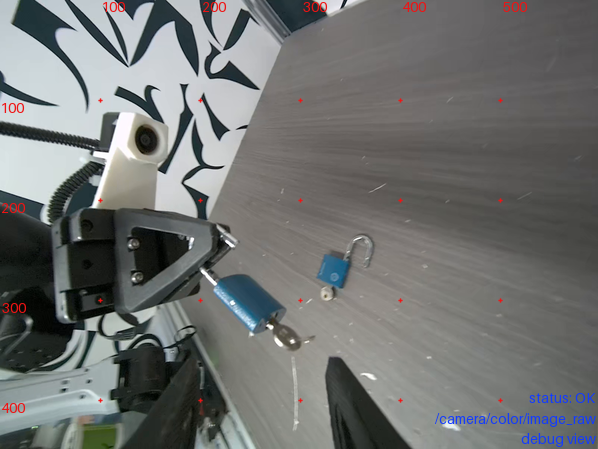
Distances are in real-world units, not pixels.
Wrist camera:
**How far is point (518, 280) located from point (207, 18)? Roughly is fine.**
~30in

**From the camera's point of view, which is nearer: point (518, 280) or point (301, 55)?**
point (518, 280)

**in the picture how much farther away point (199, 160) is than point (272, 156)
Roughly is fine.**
~5in

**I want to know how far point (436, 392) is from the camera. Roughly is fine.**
~10in

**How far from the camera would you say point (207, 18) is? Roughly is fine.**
~24in

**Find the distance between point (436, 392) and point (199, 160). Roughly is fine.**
~26in

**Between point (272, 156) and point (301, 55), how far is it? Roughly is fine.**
~10in

